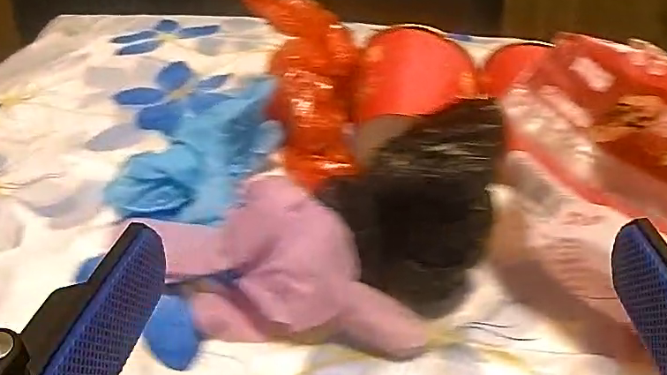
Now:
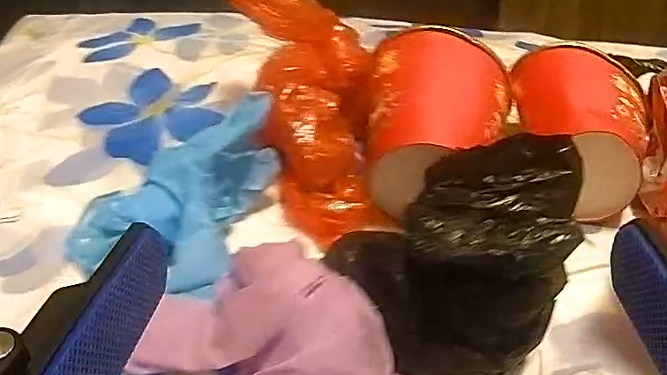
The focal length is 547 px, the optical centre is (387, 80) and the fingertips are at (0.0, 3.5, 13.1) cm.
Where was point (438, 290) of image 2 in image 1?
[397, 216]
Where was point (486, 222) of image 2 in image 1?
[431, 160]
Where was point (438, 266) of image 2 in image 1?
[397, 195]
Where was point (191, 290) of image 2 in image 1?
[206, 222]
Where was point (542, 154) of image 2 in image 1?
[475, 112]
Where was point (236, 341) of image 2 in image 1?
[237, 250]
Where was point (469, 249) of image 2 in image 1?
[412, 175]
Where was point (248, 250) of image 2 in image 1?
[251, 183]
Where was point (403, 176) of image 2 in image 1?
[381, 141]
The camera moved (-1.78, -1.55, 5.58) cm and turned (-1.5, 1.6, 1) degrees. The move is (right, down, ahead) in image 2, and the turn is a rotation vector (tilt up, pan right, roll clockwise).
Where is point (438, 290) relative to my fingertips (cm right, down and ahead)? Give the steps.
Same point in image 1: (397, 216)
Lens distortion: too large to triangulate
Estimated depth ≈ 15.5 cm
Right of the camera ≈ 1.5 cm
Down from the camera ≈ 6.3 cm
From the fingertips = (right, down, depth) − fingertips = (1.5, 6.3, 15.5) − (0.0, 3.5, 13.1) = (1.5, 2.8, 2.4) cm
Would closing now pinch that exact spot? no
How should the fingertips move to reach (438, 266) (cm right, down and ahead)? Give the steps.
Same point in image 1: (397, 195)
Lens distortion: small
With the camera's turn undone = (397, 195) rotated by (1.5, -1.6, -1) degrees = (384, 180)
Parallax in y = 180 − 266 = -86 px
Pixels from centre = 180 − 80 = 100 px
Depth = (focal length × move down − pixels from centre × move ahead) / parallax = (547 × (-1.55) − 100 × 5.58) / (-86) = (-847.85 − 558) / (-86) = -1405.85 / (-86) = 16.3 cm
Right of the camera ≈ 1.6 cm
Down from the camera ≈ 5.8 cm
From the fingertips = (right, down, depth) − fingertips = (1.6, 5.8, 16.3) − (0.0, 3.5, 13.1) = (1.6, 2.3, 3.2) cm
Would closing now pinch that exact spot? no
